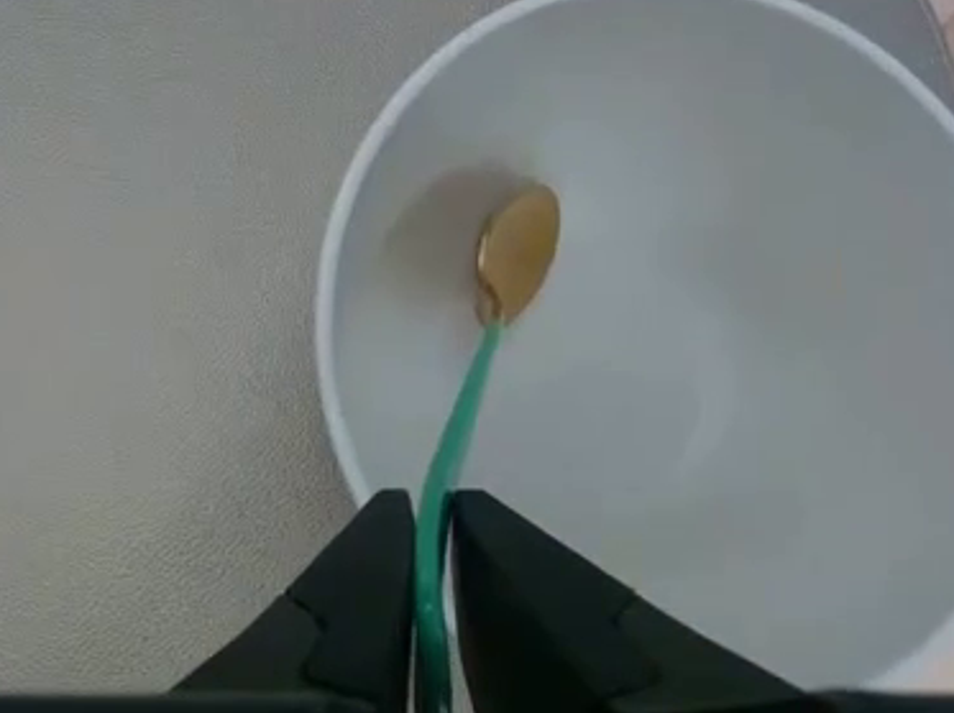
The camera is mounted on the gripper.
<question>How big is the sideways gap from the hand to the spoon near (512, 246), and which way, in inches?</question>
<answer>1.2 inches right</answer>
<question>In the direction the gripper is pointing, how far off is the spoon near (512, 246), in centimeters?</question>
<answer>12.4 centimeters</answer>
